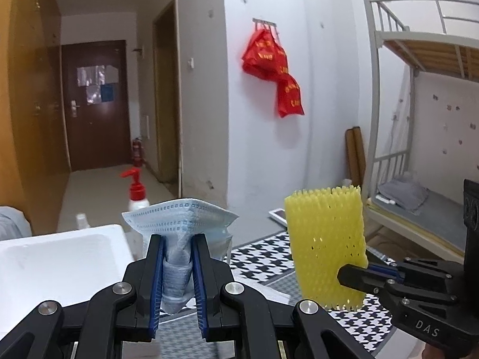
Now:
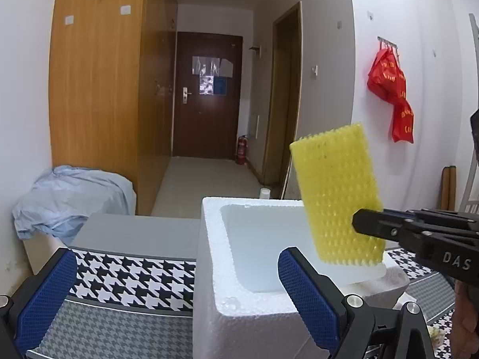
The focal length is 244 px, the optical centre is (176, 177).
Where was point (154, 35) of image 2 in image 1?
[31, 55]
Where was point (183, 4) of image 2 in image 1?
[67, 16]
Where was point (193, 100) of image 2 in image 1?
[82, 112]
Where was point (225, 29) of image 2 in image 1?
[108, 35]
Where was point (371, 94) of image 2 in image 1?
[248, 76]
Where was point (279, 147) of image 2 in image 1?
[171, 144]
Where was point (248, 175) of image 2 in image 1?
[146, 176]
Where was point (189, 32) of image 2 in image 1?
[72, 44]
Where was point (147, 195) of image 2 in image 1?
[43, 219]
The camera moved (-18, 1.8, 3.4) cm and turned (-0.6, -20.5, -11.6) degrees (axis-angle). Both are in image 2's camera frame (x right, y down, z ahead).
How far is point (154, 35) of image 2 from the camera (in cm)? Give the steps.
In image 1: (31, 55)
Lens distortion: too large to triangulate
Estimated depth ~ 160.2 cm
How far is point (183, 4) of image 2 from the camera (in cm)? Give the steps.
In image 1: (67, 16)
Lens distortion: too large to triangulate
Estimated depth ~ 319.6 cm
